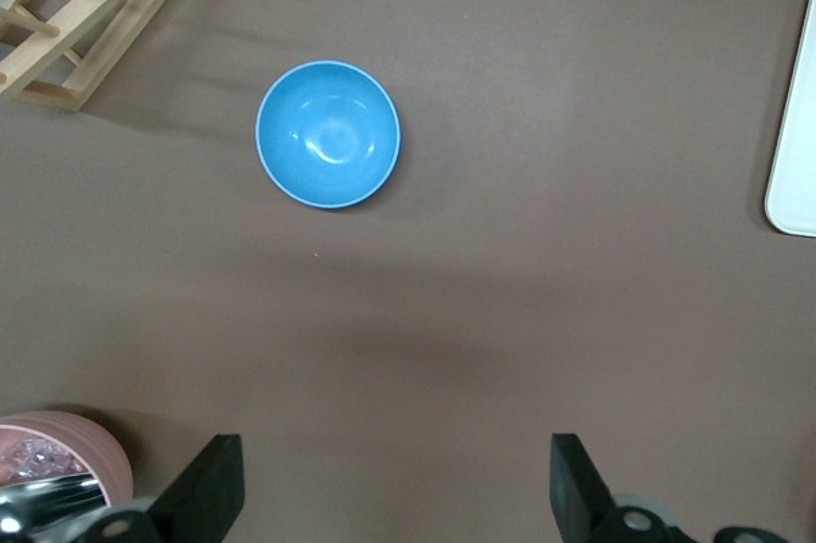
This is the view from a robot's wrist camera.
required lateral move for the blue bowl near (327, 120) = left
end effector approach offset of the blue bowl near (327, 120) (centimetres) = 36.9
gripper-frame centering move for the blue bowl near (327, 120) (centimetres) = left by 9.5; up by 15.8
